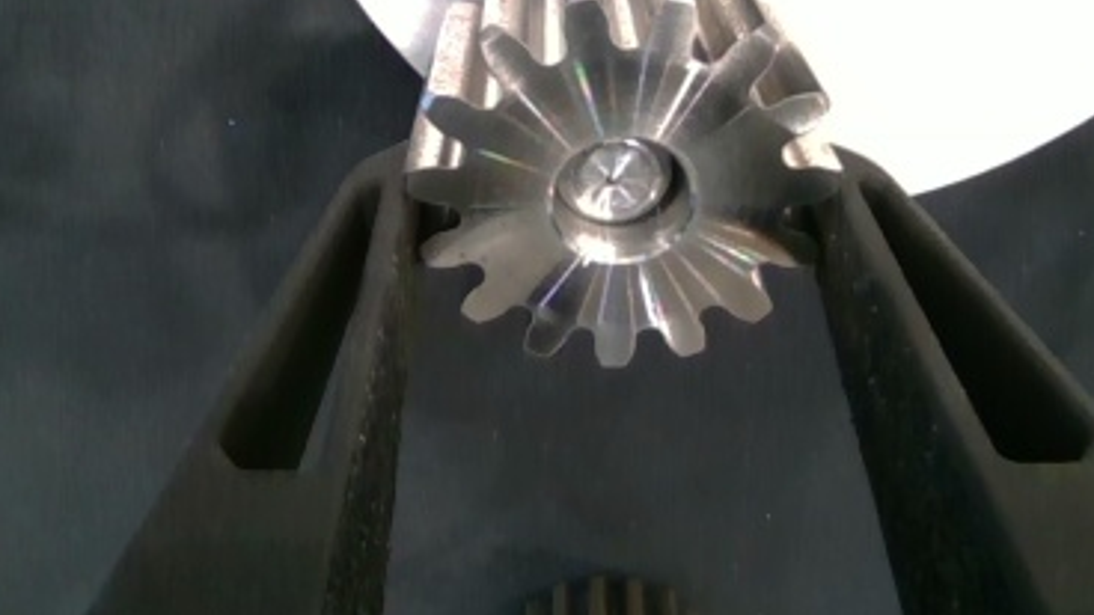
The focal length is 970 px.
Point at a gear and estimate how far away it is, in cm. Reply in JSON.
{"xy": [616, 144], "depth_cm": 10.9}
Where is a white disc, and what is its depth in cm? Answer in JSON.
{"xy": [988, 10], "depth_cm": 13.2}
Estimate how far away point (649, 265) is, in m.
0.115
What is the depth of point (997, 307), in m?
0.091
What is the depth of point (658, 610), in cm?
20.4
